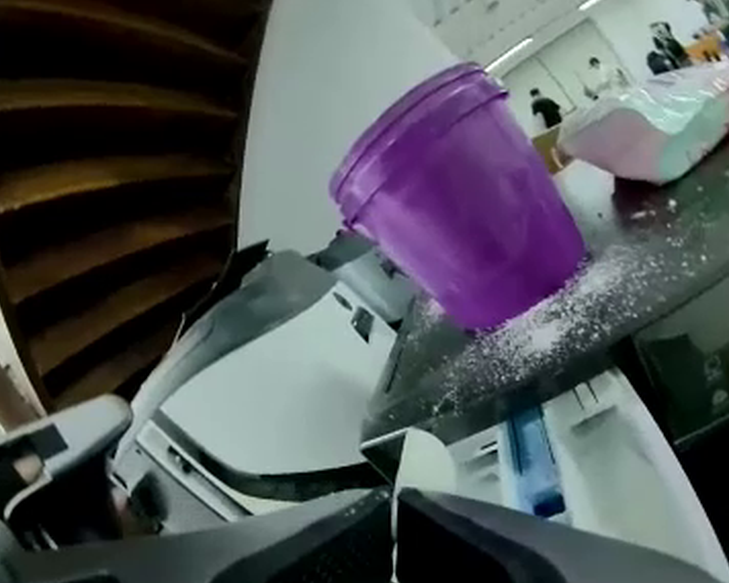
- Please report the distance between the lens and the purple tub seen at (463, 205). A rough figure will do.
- Somewhere near 195 mm.
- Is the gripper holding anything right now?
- No, its jaws don't appear to be holding anything.
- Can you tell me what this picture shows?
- A tilted view from above a gripper shows a purple bucket on a dark tabletop scattered with white powder or grains, with a shiny plastic package, an open washing-machine-like drawer, wooden slats and a few people in the background.
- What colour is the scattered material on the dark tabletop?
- White
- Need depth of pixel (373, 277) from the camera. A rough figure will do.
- Approximately 1172 mm.
